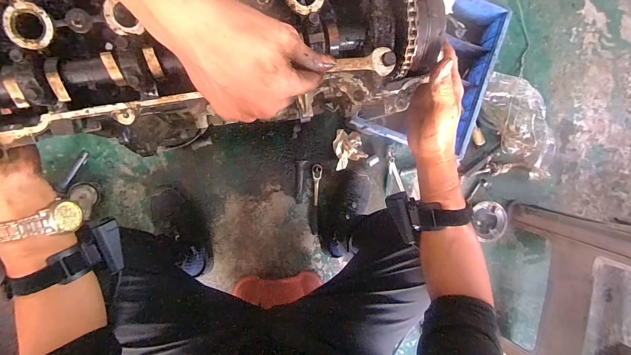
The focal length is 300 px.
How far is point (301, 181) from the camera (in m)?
0.82
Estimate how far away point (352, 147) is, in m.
0.81
